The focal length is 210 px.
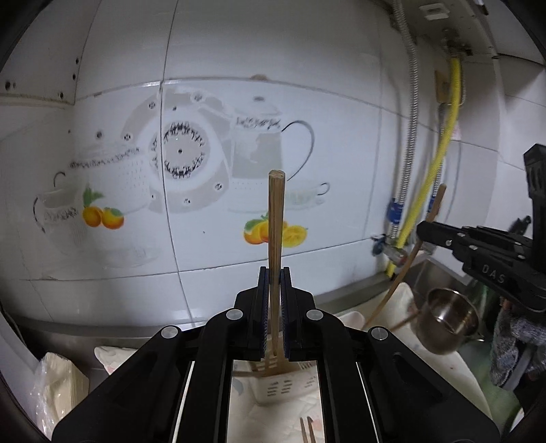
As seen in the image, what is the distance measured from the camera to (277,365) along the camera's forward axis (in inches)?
8.63

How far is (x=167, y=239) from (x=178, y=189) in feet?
0.23

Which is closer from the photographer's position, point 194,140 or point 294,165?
point 194,140

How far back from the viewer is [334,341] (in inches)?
2.37

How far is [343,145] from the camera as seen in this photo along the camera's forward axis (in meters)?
0.29

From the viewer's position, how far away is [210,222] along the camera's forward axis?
0.26 metres

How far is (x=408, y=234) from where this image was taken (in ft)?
1.35

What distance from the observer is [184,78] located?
184 mm

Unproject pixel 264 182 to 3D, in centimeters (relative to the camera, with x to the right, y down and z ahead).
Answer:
(-1.3, -4.9, 27.1)

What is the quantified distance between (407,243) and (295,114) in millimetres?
417

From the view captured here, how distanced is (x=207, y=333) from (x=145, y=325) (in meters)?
0.33

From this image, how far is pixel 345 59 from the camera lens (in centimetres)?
23.7

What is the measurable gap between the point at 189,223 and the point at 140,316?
0.20 metres

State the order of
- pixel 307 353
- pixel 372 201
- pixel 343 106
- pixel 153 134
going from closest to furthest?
1. pixel 307 353
2. pixel 153 134
3. pixel 343 106
4. pixel 372 201

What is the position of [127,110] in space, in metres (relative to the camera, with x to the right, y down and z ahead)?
(-0.168, -0.126, 0.171)

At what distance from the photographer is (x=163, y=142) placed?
0.20 meters

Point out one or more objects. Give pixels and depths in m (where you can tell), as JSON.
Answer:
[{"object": "steel pot", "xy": [450, 320]}, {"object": "white slotted utensil holder", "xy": [283, 385], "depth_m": 0.230}, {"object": "quilted cloth", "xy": [273, 423]}, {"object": "single wooden chopstick", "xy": [275, 218]}]

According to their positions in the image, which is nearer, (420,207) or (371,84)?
(371,84)
